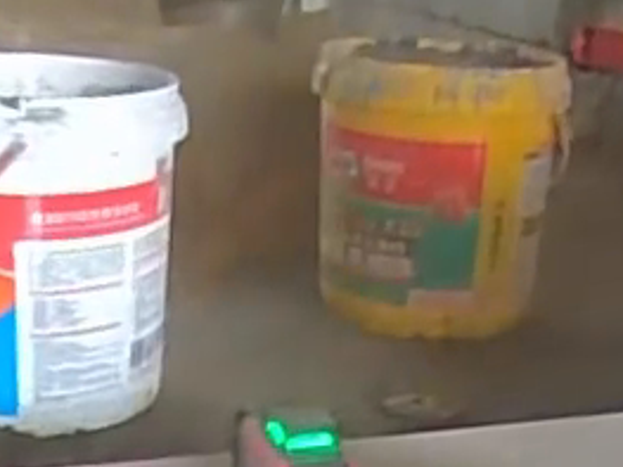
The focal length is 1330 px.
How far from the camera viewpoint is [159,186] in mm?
1373

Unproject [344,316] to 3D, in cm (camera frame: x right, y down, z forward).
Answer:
(4.6, 11.6, 184.9)

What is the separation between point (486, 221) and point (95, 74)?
49.4 cm

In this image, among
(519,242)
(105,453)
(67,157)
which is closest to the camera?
(67,157)

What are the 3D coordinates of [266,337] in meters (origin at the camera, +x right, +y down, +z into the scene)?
(-0.057, 0.132, 1.680)

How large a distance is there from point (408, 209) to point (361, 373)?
24.3 centimetres

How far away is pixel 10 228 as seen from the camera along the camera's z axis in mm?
1255

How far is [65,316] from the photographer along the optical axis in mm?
1301

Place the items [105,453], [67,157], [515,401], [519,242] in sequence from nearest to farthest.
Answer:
[67,157]
[105,453]
[515,401]
[519,242]

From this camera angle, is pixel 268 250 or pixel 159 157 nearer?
pixel 159 157

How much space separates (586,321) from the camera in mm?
1608

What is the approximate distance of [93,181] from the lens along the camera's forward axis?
1.288m

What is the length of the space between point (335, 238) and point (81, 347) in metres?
0.553

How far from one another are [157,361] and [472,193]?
0.455 meters

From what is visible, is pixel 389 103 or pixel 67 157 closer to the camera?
pixel 67 157

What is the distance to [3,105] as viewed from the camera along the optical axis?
1240 mm

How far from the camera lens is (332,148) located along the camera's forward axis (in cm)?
181.5

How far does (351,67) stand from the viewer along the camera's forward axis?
5.618ft

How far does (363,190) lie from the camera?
1.757 metres

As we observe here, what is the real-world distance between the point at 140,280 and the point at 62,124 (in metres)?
0.207

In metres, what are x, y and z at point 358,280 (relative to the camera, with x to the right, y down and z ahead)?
(0.065, 0.066, 1.833)

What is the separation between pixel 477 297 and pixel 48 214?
72.7 centimetres
